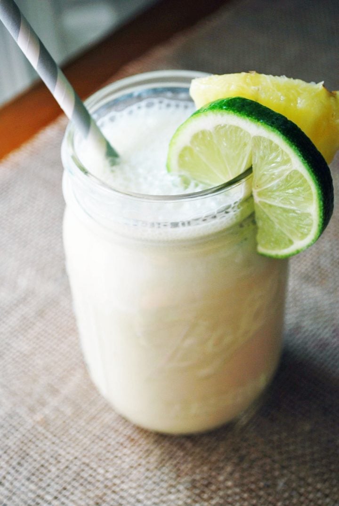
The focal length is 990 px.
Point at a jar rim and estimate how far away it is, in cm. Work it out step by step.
Position in the image: (132, 88)
Edges: (95, 92), (209, 195)
Size in the image = sqrt((209 - 95)^2 + (195 - 92)^2) = 154 px
True size: about 5.9 cm
Depth = focal length * true size / size in the image = 990 * 5.9 / 154 = 37.9 cm
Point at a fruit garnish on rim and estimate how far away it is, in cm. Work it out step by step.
Position in the image: (266, 152)
Edges: (206, 77), (324, 229)
Size in the image = sqrt((324 - 206)^2 + (229 - 77)^2) = 192 px
True size: about 6.2 cm
Depth = focal length * true size / size in the image = 990 * 6.2 / 192 = 32.0 cm
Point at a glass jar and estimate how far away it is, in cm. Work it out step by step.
Position in the image: (171, 288)
Edges: (110, 86), (213, 427)
Size in the image = sqrt((213 - 110)^2 + (427 - 86)^2) = 356 px
True size: about 12.9 cm
Depth = focal length * true size / size in the image = 990 * 12.9 / 356 = 35.9 cm
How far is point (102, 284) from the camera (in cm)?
35.6
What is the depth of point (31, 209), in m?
0.479
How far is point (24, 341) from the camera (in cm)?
43.0
